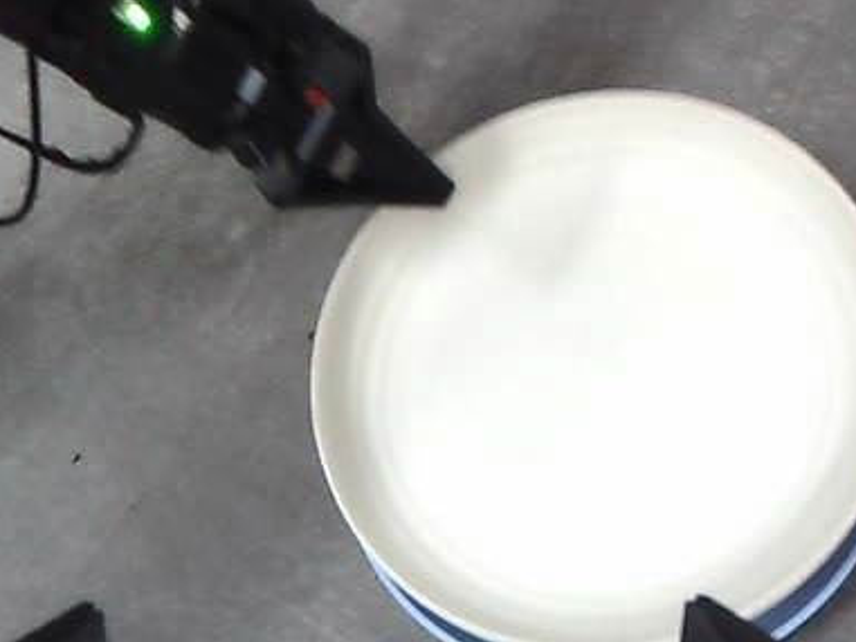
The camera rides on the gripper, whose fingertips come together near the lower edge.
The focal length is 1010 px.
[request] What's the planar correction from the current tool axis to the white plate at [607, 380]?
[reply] 79 mm right, 61 mm down
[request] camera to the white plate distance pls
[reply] 376 mm
